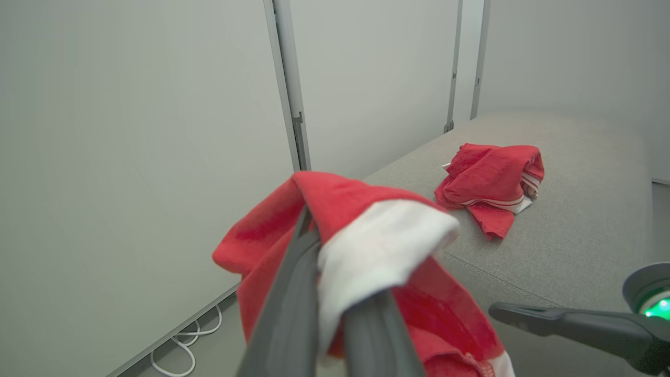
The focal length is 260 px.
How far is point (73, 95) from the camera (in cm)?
40.4
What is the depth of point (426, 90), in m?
1.24
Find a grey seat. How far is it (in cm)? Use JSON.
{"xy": [576, 245], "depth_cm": 37.6}
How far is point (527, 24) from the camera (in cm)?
107.0
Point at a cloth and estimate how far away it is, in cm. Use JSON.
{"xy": [492, 181], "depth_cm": 42.4}
